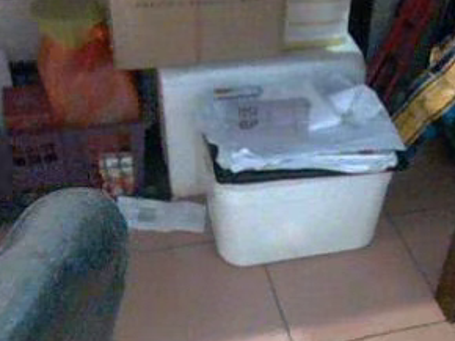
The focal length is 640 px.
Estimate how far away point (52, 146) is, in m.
1.120
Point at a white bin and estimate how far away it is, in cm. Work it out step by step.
Position in the image: (265, 222)
Endpoints: (211, 220), (379, 217)
Apparent size = sqrt((379 - 211)^2 + (220 - 217)^2) = 168 px
True size: about 28.8 cm
Depth = focal length * true size / apparent size = 640 * 28.8 / 168 = 109.7 cm
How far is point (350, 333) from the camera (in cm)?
103.0
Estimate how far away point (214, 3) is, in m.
1.036
